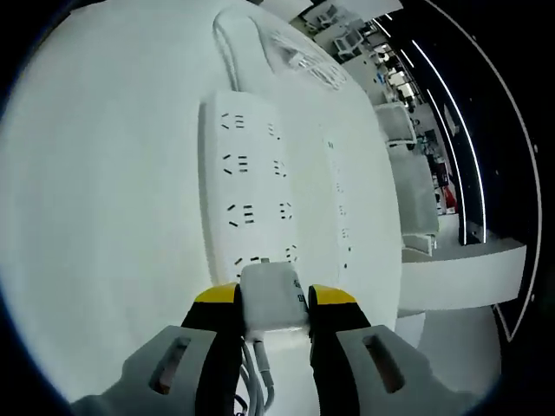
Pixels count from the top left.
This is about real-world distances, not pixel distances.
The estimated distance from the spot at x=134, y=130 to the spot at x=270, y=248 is 17 centimetres.
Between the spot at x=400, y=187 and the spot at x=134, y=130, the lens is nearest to the spot at x=134, y=130.
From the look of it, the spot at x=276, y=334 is 8 centimetres from the camera.
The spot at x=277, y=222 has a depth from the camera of 18 centimetres.
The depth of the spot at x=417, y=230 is 71 centimetres.
